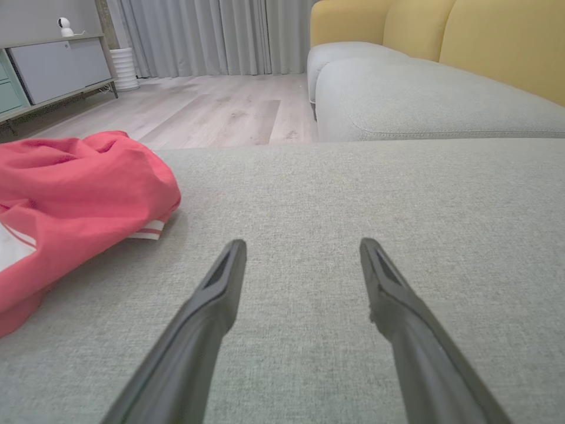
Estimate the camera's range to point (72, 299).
The distance between the lens and point (72, 299) is 7.5 inches.

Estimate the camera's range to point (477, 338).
The distance between the lens and point (477, 338) is 5.6 inches.

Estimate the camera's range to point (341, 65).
The distance between the lens and point (341, 65) is 47.5 inches.

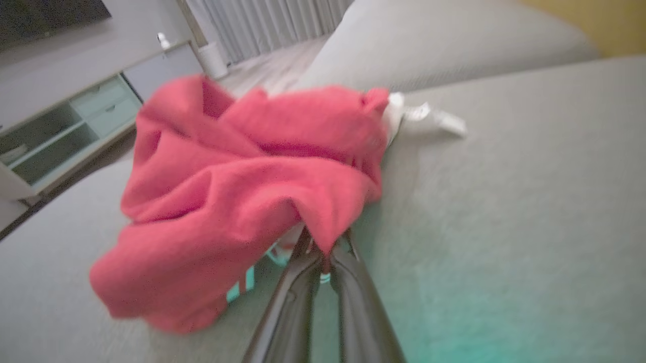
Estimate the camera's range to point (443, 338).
The distance between the lens and point (443, 338) is 3.9 inches.

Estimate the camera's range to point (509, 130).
The distance between the lens and point (509, 130) is 7.0 inches.

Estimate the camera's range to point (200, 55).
The distance between the lens and point (200, 55) is 103.1 inches.

